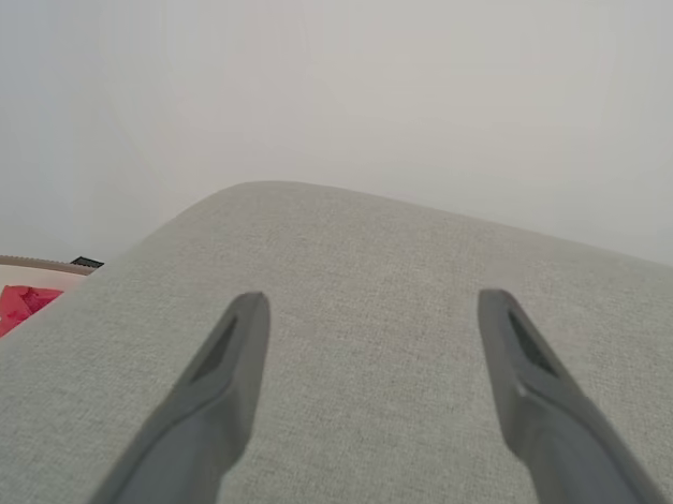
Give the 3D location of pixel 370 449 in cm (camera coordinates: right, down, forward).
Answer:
(1.7, 9.7, 26.5)

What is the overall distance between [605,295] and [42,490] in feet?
1.156

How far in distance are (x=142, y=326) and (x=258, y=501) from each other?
145 millimetres

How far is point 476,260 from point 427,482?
194 mm

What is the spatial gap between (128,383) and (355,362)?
4.94 inches

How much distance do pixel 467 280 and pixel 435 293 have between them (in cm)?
3.1

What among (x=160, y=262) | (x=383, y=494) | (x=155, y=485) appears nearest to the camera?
(x=155, y=485)

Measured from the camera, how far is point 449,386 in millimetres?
296

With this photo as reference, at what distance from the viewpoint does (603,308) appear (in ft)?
1.158

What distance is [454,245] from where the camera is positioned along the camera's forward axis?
1.388ft

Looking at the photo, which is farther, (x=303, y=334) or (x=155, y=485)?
(x=303, y=334)

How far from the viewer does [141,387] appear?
30.0cm

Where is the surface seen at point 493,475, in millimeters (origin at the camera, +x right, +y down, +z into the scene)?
(75, 107, 252)

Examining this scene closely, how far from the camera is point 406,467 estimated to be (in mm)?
257

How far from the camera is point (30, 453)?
0.881ft

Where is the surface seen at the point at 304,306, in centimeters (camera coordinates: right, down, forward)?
(-2.1, 3.5, 35.4)

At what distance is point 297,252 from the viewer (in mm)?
413

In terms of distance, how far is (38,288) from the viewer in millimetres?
737

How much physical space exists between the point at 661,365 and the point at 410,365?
0.154 metres

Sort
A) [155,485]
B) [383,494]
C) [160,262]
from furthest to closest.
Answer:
1. [160,262]
2. [383,494]
3. [155,485]

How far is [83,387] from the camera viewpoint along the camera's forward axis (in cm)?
30.2

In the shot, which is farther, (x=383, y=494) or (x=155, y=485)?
(x=383, y=494)
